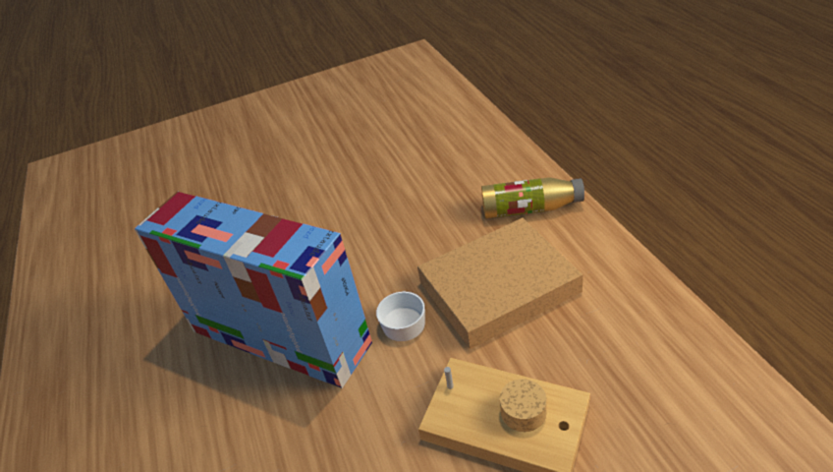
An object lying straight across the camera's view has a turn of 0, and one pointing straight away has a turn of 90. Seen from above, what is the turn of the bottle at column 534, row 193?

Roughly 2 deg

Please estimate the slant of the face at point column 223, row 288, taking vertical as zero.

Roughly 0 deg

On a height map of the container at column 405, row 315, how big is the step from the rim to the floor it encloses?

Roughly 2.2 centimetres

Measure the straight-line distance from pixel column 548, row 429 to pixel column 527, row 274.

Roughly 18.8 centimetres

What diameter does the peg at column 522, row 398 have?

Roughly 4.3 centimetres

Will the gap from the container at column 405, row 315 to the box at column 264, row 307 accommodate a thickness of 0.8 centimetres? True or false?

True

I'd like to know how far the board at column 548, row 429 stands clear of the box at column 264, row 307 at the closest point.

Roughly 9.8 centimetres

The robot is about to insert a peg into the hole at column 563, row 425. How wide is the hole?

Roughly 1.0 centimetres

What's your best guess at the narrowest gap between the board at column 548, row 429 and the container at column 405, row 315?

Roughly 5.8 centimetres

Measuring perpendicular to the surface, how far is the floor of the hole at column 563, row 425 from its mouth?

Roughly 1.3 centimetres

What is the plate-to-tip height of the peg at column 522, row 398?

Roughly 2.2 centimetres

